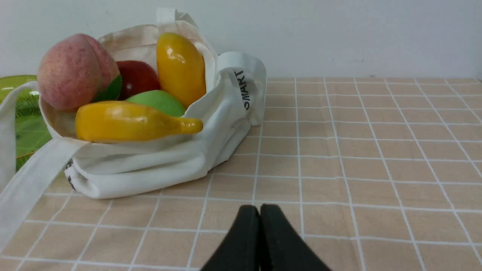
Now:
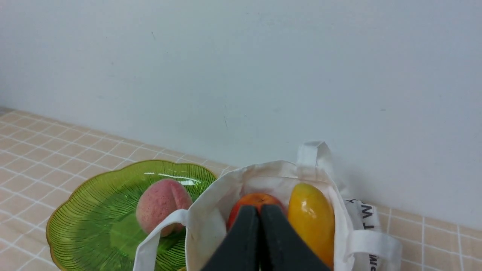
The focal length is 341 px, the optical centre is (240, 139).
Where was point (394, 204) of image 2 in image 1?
[268, 71]
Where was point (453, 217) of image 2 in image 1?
[318, 70]
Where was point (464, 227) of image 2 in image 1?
[329, 77]
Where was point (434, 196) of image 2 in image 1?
[299, 52]
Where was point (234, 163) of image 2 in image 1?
hidden
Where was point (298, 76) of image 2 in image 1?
out of view
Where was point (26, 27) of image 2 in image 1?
out of view
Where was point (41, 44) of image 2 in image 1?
out of view
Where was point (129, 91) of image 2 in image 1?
out of view
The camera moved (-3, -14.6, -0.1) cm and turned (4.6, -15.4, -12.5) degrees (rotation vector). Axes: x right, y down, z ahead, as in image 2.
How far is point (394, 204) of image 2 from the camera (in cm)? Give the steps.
Same point in image 1: (268, 71)
Lens distortion: small
Without the rotation = (268, 71) rotated by (-4.6, 15.4, 12.5) degrees = (375, 114)
Shift in y = 114 - 204 = -90 px
Pixels from centre = 114 - 139 = -25 px
Depth = (focal length * move down - pixels from centre * move ahead) / shift = (341 * (-14.6) - (-25) * (-0.1)) / (-90) = (-4978.6 - 2.5) / (-90) = -4981.1 / (-90) = 55.3 cm
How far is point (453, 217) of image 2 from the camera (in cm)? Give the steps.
Same point in image 1: (318, 70)
Lens distortion: small
Without the rotation = (318, 70) rotated by (-4.6, 15.4, 12.5) degrees = (433, 123)
Shift in y = 123 - 217 = -94 px
Pixels from centre = 123 - 139 = -16 px
Depth = (focal length * move down - pixels from centre * move ahead) / shift = (341 * (-14.6) - (-16) * (-0.1)) / (-94) = (-4978.6 - 1.6) / (-94) = -4980.2 / (-94) = 53.0 cm
